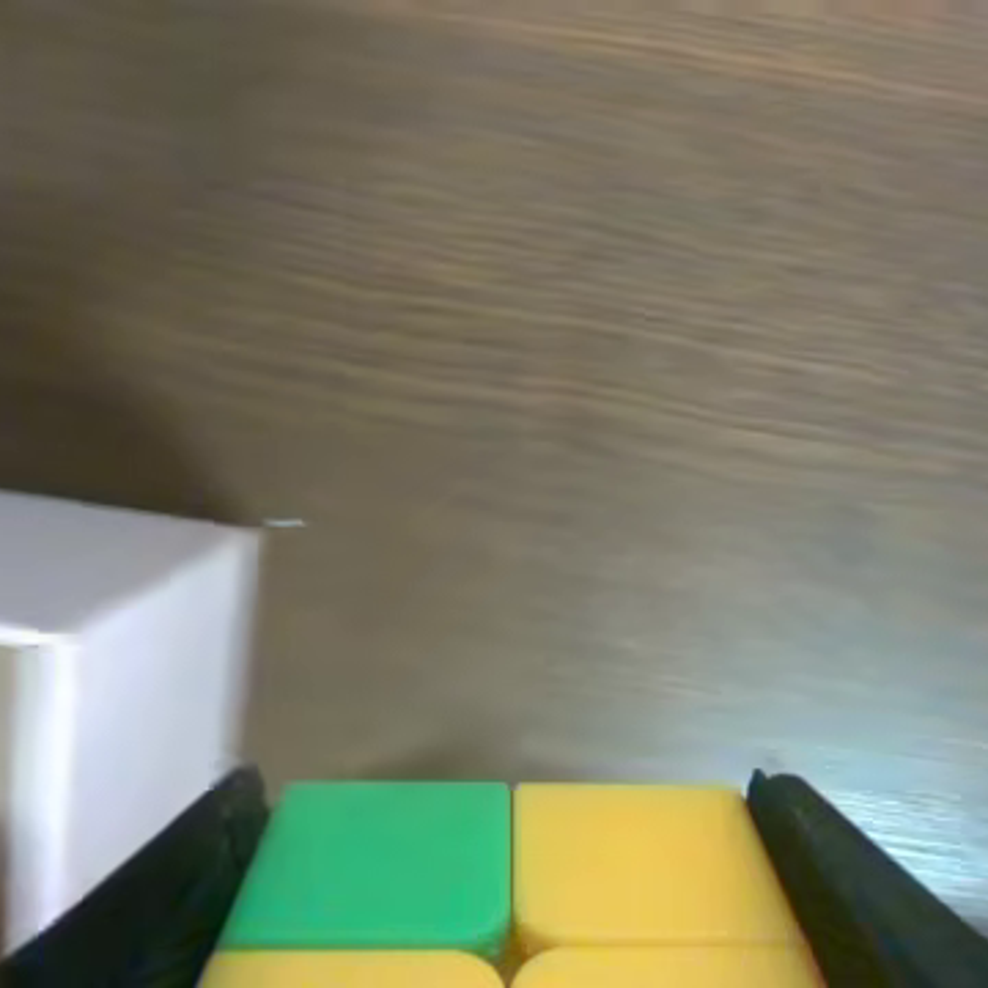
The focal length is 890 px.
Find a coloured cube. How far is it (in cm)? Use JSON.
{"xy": [377, 876], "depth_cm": 7.4}
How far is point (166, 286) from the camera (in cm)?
24.3
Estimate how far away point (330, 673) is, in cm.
25.6
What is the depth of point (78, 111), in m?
0.238
